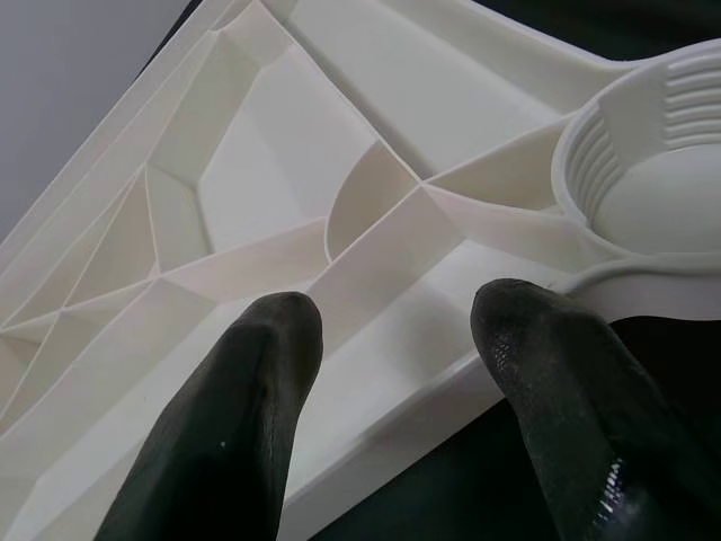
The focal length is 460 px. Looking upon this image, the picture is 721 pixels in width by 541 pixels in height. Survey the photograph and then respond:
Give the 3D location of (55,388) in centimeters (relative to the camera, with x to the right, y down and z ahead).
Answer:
(-13.7, 5.3, 20.2)

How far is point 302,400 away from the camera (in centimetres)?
8.9

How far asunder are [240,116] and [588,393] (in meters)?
0.24

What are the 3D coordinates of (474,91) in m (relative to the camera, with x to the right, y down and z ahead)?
(0.040, -0.065, 0.165)

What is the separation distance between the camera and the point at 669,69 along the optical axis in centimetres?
9.5

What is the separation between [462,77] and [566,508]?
0.15 m

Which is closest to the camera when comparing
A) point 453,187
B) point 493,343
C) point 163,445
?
point 163,445

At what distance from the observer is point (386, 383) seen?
0.13 metres

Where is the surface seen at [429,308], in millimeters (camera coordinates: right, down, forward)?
(20, 12, 142)

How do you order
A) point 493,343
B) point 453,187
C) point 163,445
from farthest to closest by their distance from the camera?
1. point 453,187
2. point 493,343
3. point 163,445

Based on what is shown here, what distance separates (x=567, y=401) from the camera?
64 mm

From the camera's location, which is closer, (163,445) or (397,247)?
(163,445)

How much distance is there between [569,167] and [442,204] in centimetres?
4.0

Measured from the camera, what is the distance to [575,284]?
92 millimetres

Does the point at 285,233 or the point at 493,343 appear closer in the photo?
the point at 493,343

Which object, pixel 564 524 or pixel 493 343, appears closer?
pixel 564 524

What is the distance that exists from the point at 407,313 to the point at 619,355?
0.09 meters

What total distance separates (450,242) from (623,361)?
8.6 centimetres

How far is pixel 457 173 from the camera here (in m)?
0.14

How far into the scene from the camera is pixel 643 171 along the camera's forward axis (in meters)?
0.11

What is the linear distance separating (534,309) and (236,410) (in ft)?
0.17

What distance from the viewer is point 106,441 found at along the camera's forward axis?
0.639ft

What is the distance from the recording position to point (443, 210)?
14.0cm
